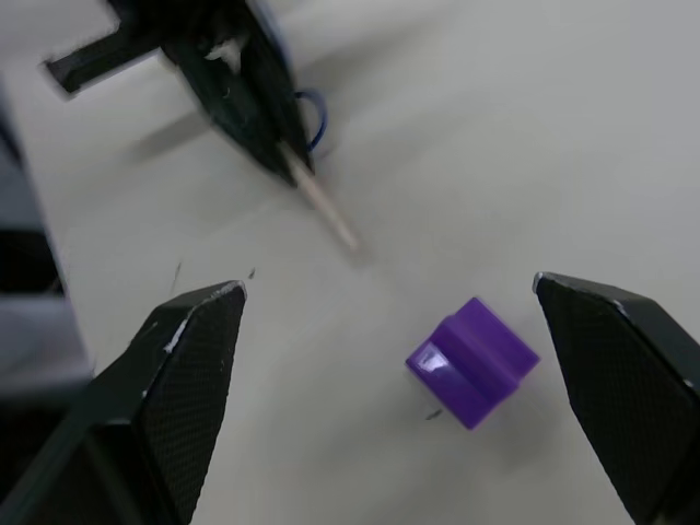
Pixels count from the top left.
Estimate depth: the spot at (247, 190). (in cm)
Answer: 19.0 centimetres
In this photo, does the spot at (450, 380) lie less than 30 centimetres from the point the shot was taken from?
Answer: yes
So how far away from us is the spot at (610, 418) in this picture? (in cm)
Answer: 7.3 centimetres
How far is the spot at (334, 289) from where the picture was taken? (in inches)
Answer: 6.5 inches
